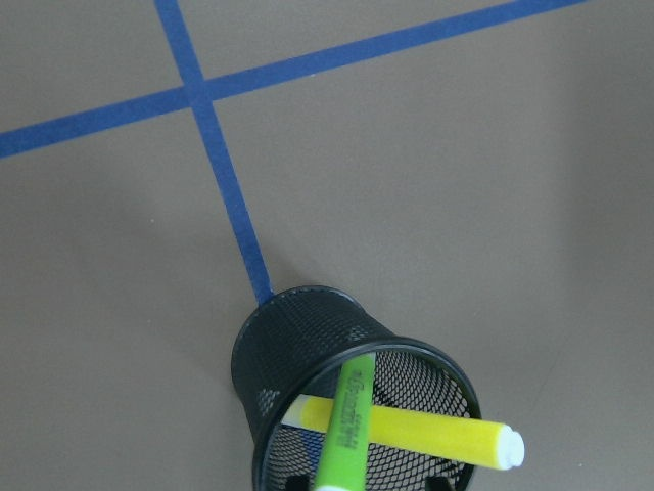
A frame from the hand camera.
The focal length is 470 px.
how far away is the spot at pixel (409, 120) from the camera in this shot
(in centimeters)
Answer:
25.9 centimeters
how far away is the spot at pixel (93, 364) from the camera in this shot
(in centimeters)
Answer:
23.0 centimeters
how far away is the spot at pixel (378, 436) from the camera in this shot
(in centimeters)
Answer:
18.2 centimeters
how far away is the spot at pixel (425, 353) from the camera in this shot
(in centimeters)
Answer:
19.5 centimeters
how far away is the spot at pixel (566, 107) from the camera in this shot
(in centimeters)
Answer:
28.8 centimeters
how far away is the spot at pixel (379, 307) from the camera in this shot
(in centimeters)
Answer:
27.2 centimeters
